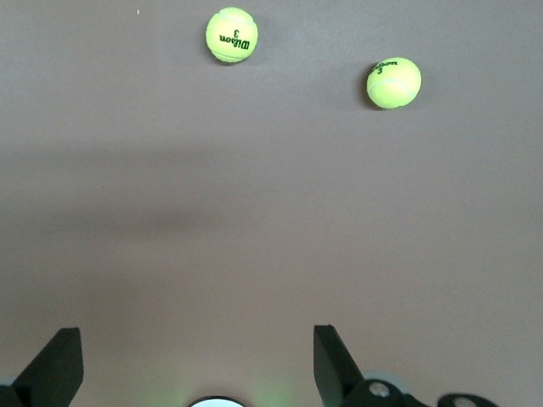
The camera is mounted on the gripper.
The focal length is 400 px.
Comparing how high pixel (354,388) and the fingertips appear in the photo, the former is lower.
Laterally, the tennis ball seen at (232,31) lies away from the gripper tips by 25 millimeters right.
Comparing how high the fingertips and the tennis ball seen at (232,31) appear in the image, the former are lower.
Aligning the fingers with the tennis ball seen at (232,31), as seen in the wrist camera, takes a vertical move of 220 millimeters up.
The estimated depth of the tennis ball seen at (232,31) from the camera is 496 millimeters.
